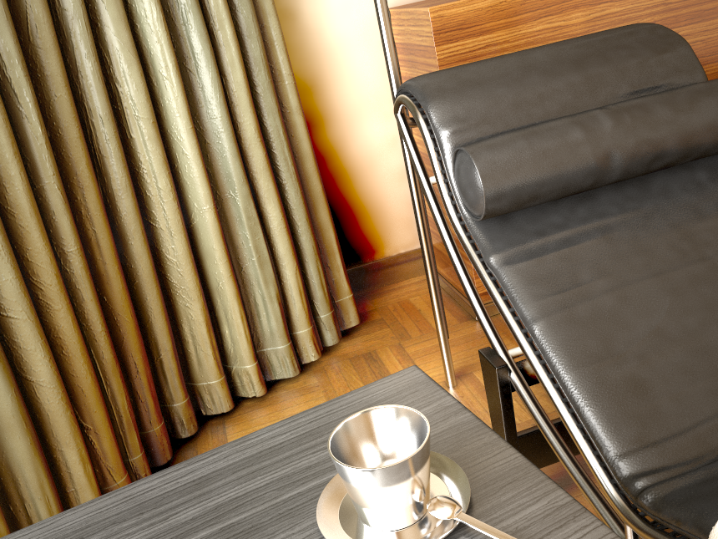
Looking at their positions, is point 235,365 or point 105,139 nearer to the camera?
point 105,139

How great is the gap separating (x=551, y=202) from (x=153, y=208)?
93cm

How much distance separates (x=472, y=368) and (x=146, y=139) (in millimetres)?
990

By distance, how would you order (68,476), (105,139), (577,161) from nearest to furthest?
(577,161) → (68,476) → (105,139)

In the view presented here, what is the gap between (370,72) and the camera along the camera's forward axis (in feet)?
7.49

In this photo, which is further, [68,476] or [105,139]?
[105,139]

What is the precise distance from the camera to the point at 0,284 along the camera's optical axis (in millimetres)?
1321

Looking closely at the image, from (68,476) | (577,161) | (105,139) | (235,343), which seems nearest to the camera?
(577,161)

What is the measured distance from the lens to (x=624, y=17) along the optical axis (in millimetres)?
1969

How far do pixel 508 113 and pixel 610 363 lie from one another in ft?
1.60

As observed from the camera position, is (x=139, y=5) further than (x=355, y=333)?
No

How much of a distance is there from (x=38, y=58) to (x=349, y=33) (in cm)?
105

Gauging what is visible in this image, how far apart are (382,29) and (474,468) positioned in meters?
1.06

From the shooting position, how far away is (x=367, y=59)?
89.3 inches

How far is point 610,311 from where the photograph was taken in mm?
1162

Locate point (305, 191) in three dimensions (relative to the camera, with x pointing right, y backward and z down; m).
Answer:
(-0.15, -2.09, -0.22)

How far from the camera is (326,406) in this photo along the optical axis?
922mm

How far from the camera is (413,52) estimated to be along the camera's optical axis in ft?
6.68

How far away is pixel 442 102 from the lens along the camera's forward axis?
1.33 m

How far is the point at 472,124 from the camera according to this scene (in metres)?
1.31

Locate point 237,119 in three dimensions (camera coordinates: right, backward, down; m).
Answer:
(-0.31, -1.86, -0.38)

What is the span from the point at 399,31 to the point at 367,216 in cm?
62

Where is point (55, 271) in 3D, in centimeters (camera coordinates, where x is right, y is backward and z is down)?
(-59, -143, 0)
